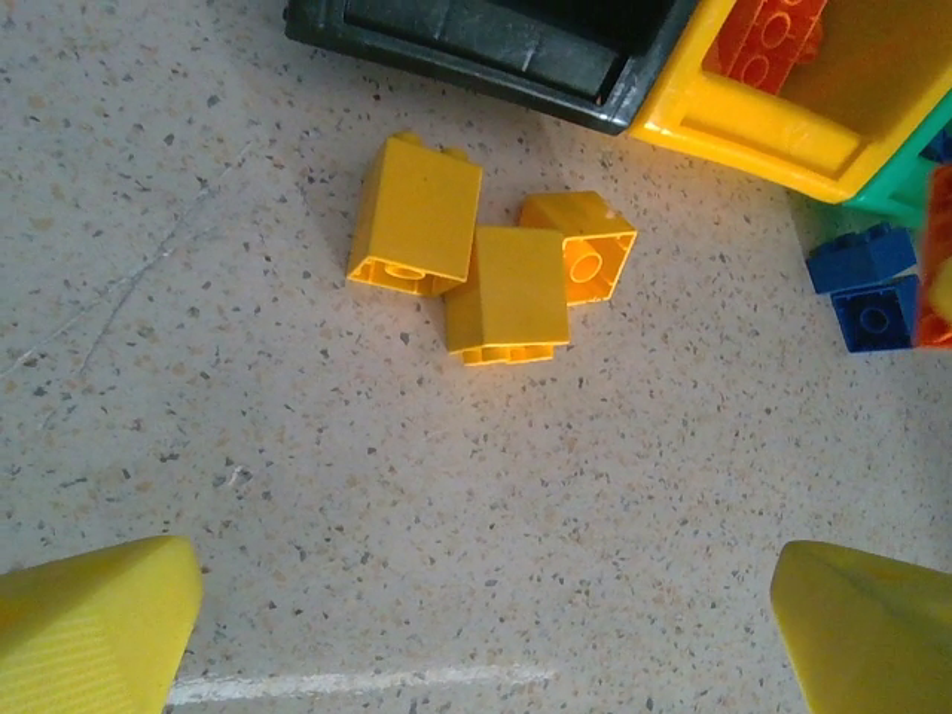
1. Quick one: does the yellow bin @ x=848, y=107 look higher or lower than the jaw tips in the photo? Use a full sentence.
In the photo, the yellow bin @ x=848, y=107 appears higher than the jaw tips.
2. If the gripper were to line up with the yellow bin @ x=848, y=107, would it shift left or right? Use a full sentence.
Relative to the gripper, the yellow bin @ x=848, y=107 is on the right.
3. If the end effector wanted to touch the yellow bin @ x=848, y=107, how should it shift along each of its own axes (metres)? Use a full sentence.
It's 0.156 m to the right, 0.056 m up and 0.205 m forward in the gripper's frame.
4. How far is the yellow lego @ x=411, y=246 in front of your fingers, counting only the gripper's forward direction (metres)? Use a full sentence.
Along the gripper's pointing direction, the yellow lego @ x=411, y=246 lies ahead of the fingertips by 0.100 m.
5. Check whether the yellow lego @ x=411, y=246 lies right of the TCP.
nope
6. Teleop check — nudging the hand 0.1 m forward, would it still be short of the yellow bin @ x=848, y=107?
yep
